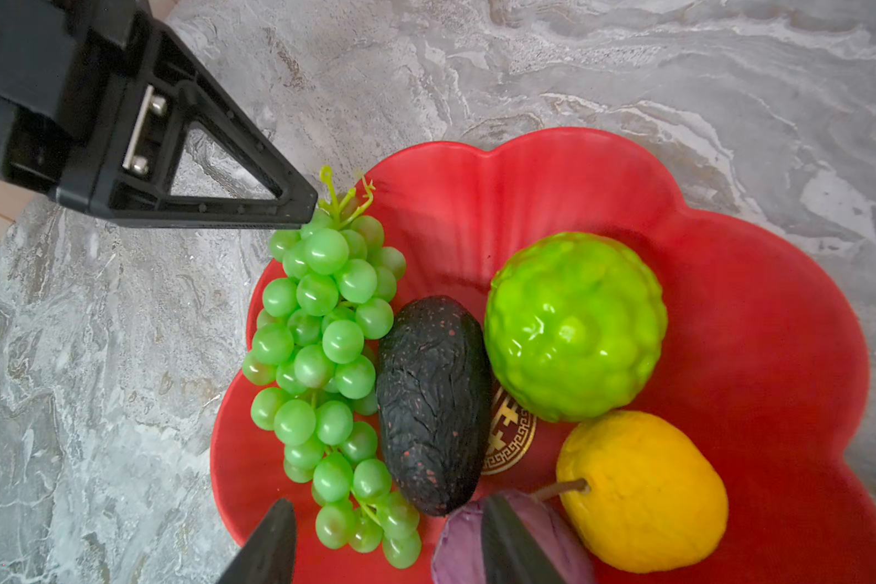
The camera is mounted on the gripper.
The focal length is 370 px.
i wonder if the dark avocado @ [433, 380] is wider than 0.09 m nope
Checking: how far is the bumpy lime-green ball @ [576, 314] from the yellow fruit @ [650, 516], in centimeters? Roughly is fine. 6 cm
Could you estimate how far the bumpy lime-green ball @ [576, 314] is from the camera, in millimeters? 125 mm
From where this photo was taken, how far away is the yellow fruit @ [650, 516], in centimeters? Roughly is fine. 11 cm
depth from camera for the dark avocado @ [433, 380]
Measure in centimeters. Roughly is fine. 15 cm
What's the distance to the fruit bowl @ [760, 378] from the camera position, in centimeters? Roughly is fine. 13 cm
